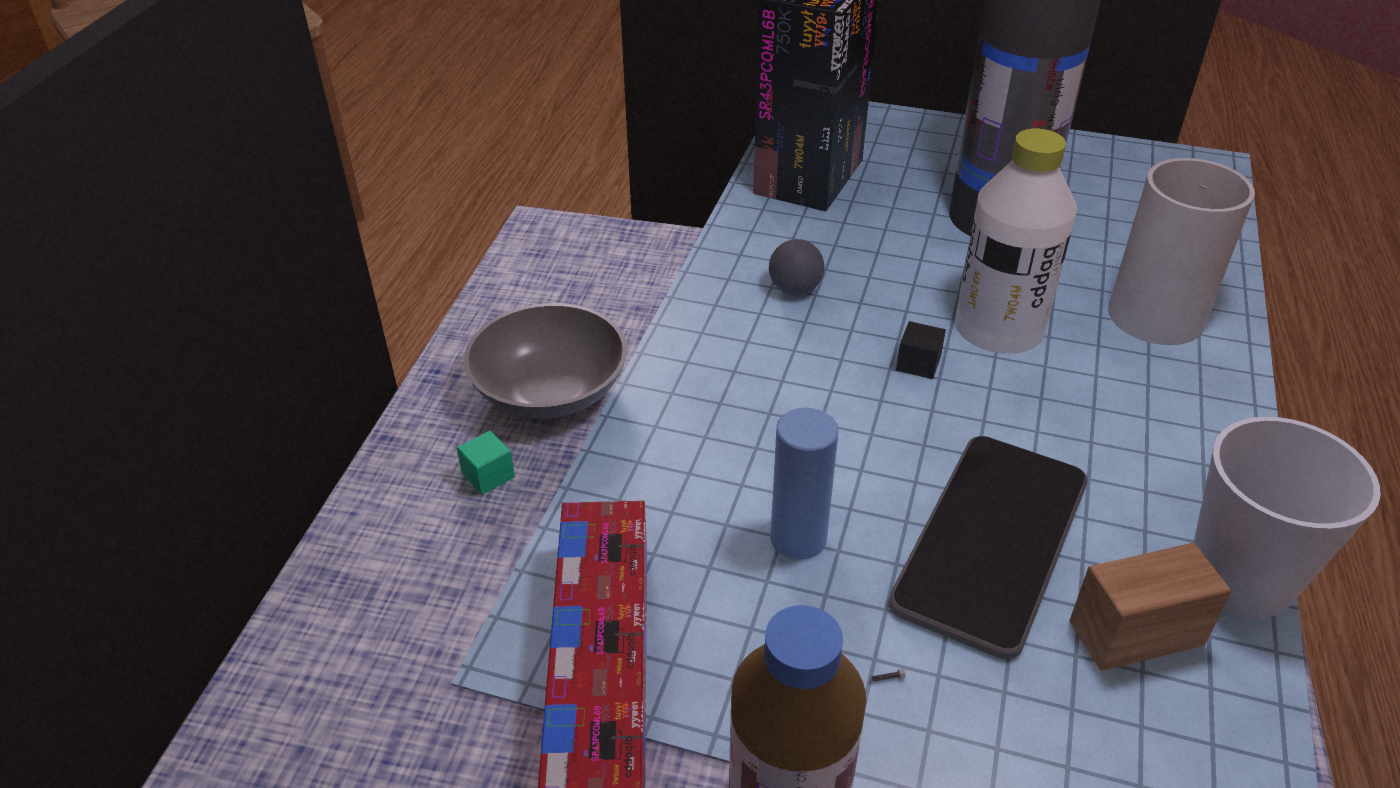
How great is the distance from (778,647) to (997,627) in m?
0.20

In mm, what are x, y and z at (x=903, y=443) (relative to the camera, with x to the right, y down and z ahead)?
(126, 31, 694)

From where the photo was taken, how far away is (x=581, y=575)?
0.57m

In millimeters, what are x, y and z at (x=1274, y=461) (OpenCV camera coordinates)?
(307, 36, 597)

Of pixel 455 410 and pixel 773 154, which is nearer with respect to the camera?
pixel 455 410

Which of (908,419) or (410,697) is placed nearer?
(410,697)

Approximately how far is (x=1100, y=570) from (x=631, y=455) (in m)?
0.28

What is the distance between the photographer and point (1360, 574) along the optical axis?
1755mm

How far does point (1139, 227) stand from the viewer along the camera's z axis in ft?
2.41

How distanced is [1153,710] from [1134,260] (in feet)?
1.05

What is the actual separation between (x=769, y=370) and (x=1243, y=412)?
303 millimetres

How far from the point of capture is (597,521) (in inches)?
23.45

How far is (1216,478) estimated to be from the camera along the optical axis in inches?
22.05

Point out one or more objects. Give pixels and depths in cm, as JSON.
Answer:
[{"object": "block", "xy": [920, 350], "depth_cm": 72.6}, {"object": "cube", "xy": [486, 462], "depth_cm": 65.3}]

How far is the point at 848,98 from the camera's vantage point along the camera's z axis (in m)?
0.85

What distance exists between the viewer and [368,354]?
1.03 m

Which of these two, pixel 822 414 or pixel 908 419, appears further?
pixel 908 419

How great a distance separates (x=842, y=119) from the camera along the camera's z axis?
856 millimetres
